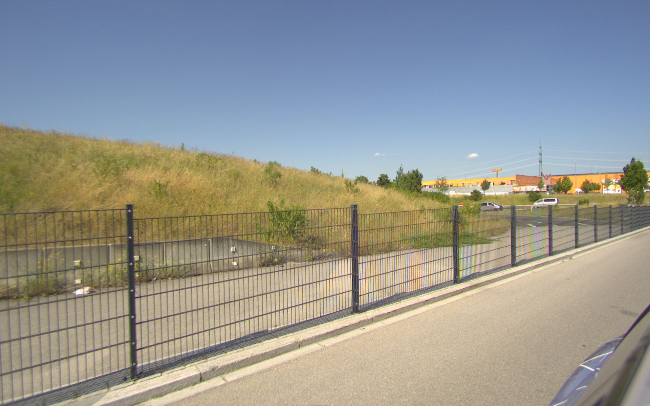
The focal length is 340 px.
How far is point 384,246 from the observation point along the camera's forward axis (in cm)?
1129

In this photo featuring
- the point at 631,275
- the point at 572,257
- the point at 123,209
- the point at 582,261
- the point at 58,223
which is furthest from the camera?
the point at 123,209

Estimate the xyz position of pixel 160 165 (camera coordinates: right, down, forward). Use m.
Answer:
(-7.52, -1.50, 15.77)

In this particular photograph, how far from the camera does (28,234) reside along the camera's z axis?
8.85 m

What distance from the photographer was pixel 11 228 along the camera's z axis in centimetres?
894

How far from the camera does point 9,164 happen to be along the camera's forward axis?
11.6m

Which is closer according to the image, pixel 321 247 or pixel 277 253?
pixel 277 253

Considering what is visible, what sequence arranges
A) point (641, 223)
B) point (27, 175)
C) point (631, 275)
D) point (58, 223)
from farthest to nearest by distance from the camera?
point (641, 223), point (27, 175), point (58, 223), point (631, 275)

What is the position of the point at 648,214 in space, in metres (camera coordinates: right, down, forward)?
(18.94, 0.85, 19.43)

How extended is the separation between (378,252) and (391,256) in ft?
3.38

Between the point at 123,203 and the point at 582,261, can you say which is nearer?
the point at 582,261

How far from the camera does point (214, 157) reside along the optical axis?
1007 inches

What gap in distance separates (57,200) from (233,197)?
19.4 feet

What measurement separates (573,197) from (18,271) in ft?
305

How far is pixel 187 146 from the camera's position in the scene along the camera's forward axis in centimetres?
2494

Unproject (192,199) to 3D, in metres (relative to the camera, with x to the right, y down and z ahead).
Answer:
(-5.28, 0.01, 13.90)

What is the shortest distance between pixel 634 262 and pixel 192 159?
20037mm

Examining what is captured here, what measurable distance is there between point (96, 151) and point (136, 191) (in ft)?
21.4

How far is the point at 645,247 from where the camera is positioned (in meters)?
10.9

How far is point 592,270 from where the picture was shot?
7.23m

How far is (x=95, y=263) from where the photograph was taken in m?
6.49

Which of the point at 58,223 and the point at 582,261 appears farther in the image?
the point at 58,223

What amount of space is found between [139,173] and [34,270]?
8.37 m
